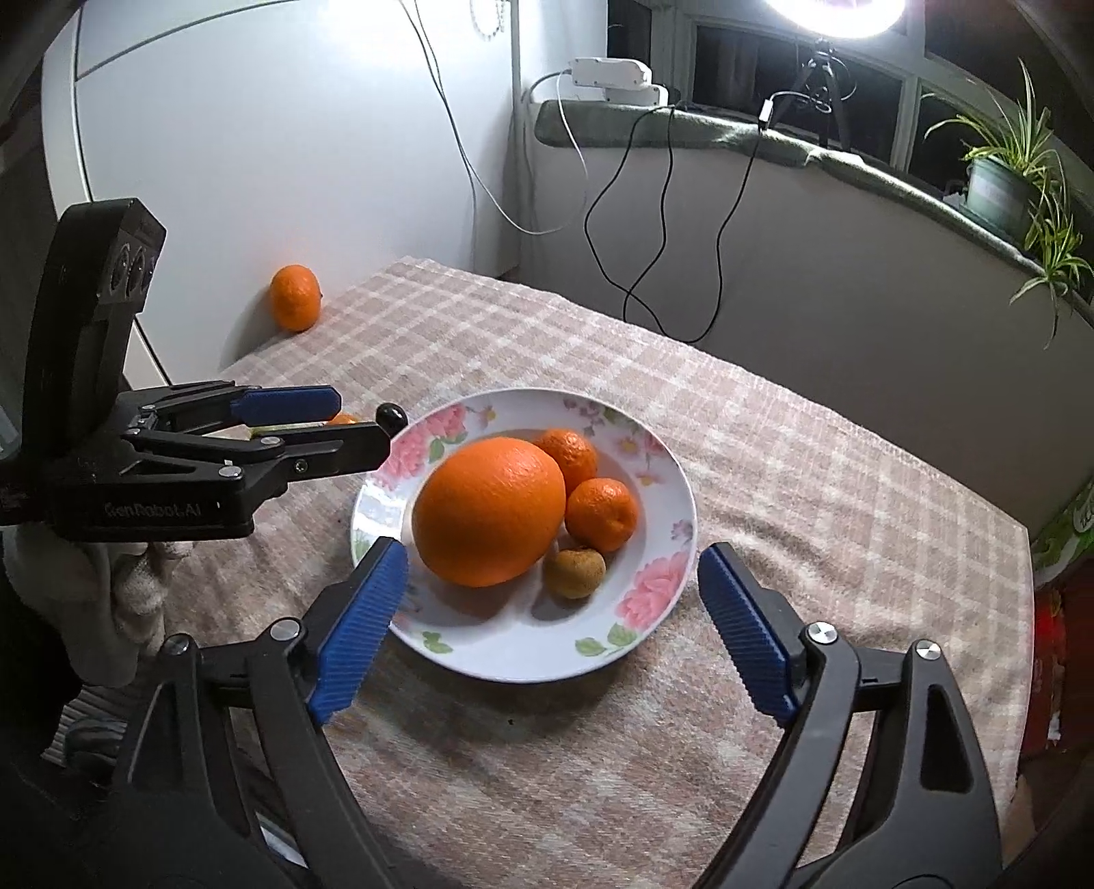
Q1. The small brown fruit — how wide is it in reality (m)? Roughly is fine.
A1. Around 0.03 m.

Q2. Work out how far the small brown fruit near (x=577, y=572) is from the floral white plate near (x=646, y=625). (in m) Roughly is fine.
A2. Around 0.04 m.

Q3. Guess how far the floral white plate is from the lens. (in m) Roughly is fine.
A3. Around 0.16 m.

